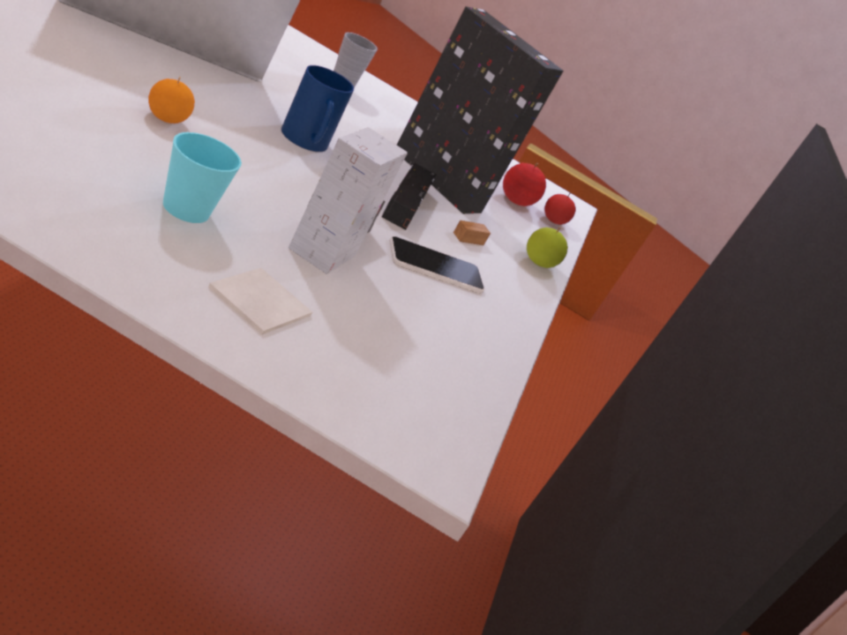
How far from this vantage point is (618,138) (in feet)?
15.68

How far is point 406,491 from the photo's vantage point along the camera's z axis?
98.6cm

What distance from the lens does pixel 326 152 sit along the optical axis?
1560 millimetres

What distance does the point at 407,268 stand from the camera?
1.36 meters

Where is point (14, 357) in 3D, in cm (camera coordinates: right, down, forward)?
(-88.4, 8.7, 199.7)

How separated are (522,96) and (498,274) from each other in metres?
0.29

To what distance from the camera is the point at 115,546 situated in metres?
1.74

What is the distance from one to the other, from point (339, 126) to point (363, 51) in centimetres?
18.5

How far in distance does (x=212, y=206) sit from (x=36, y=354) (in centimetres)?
104.3

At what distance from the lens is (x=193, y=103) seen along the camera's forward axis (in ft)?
4.50

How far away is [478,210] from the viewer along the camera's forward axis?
163.9cm

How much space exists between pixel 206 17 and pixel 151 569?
1.00 metres

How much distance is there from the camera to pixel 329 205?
1208mm

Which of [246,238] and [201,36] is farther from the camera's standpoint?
[201,36]

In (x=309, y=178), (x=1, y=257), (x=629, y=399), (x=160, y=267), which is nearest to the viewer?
(x=1, y=257)

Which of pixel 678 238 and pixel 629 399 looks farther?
pixel 678 238

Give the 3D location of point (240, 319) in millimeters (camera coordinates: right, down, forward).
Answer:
(-214, 3, 1080)

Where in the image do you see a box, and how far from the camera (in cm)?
(408,196), 147.8 cm
